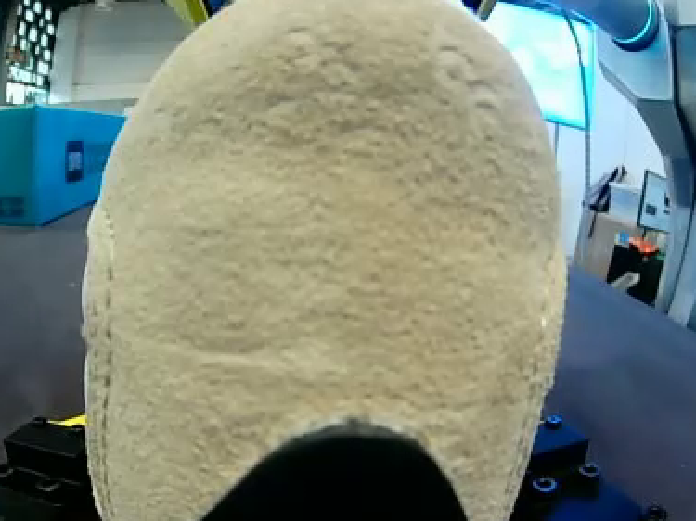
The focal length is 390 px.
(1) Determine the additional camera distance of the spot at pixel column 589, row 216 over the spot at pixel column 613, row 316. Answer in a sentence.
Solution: The front-to-back separation from the spot at pixel column 613, row 316 back to the spot at pixel column 589, row 216 is 239.0 cm.
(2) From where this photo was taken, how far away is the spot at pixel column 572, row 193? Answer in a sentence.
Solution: From the viewpoint of this photo, the spot at pixel column 572, row 193 is 299.2 cm away.
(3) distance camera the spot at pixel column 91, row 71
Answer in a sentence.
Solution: The distance between the camera and the spot at pixel column 91, row 71 comes out to 476.6 cm.
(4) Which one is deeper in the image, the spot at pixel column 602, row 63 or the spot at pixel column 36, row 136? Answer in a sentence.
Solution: Of the spot at pixel column 36, row 136 and the spot at pixel column 602, row 63, the one farther from the camera is the spot at pixel column 602, row 63.
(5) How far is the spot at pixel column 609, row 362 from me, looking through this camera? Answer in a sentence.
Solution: The spot at pixel column 609, row 362 is at a depth of 21.3 cm.
